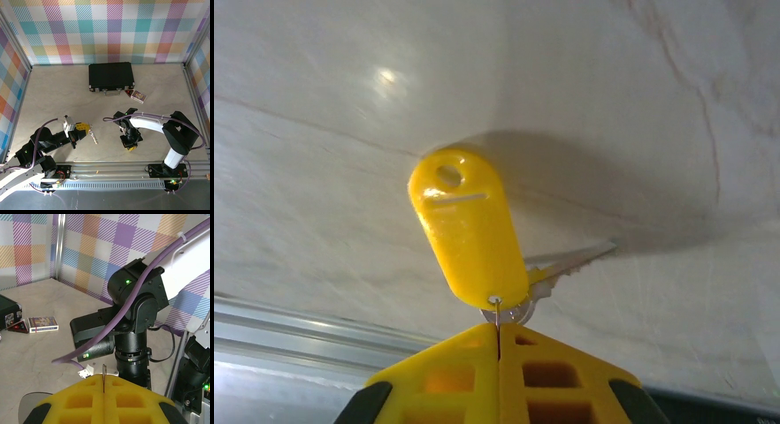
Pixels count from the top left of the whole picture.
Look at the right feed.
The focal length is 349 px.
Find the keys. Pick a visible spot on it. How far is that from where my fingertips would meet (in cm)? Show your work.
Where the fingertips would meet: at (498, 344), depth ≈ 9.3 cm
Keys: at (470, 235), depth ≈ 8.3 cm
Forward = object depth - fingertip depth = 8.3 - 9.3 = -1.0 cm
Right of the fingertips ≈ -0.7 cm
Down from the fingertips ≈ -3.0 cm
Distance = √(forward² + right² + down²) = √((-1.0)² + (-0.7)² + (-3.0)²) = 3.2 cm
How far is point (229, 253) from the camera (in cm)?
11.1
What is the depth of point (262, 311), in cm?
13.9
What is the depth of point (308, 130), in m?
0.074
